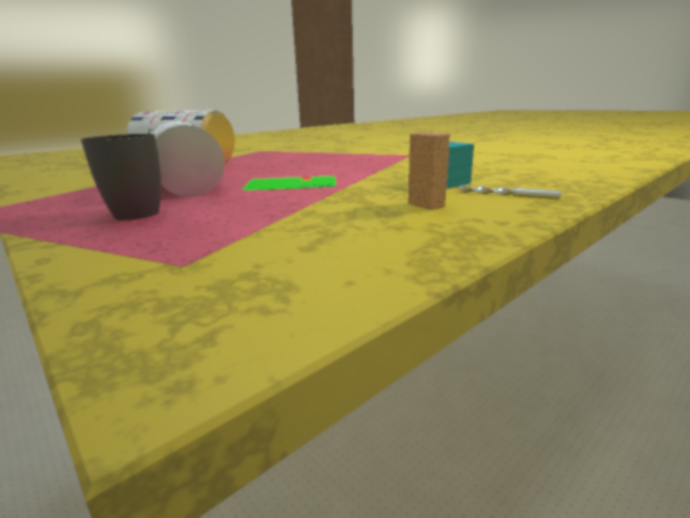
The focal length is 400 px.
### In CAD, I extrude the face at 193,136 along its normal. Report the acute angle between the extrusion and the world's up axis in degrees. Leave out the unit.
90

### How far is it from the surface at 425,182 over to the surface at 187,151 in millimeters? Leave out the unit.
198

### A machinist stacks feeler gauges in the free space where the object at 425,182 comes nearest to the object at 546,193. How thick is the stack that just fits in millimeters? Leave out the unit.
42

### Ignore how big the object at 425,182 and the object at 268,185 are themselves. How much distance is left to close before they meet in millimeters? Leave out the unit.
88

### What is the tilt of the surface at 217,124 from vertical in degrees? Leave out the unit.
0

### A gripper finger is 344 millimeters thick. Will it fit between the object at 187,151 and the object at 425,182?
No

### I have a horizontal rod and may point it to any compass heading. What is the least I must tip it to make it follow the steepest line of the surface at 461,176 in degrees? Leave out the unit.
90

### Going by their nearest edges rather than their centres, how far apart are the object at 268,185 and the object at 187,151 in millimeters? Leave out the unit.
21

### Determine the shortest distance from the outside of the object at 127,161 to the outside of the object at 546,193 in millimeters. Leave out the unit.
233

